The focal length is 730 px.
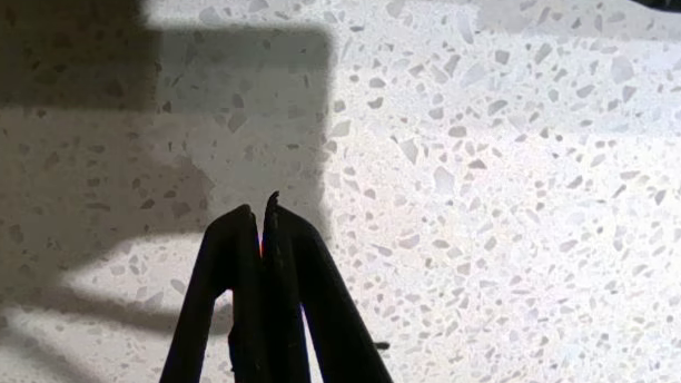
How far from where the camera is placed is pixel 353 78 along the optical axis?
18.5 cm

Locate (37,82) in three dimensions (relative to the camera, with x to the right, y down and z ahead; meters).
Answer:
(-0.072, -0.026, 0.164)

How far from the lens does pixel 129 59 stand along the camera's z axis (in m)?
0.168

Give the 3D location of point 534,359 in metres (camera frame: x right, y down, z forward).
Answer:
(0.062, 0.055, 0.245)

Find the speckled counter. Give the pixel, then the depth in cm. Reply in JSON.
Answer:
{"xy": [545, 227], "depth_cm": 22.1}

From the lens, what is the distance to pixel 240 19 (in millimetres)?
171

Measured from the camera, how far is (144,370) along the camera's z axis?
0.211 meters

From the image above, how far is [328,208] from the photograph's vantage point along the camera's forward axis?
201 millimetres

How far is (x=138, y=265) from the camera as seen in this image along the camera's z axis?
0.194m

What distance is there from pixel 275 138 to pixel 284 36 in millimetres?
26

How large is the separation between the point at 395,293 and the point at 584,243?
5.7 centimetres

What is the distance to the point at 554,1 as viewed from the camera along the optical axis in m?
0.189

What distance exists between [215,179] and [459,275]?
0.080 meters

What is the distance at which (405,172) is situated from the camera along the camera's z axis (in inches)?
7.91

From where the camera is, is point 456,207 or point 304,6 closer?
point 304,6

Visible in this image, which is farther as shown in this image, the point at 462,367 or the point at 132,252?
the point at 462,367

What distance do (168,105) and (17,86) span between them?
0.036m
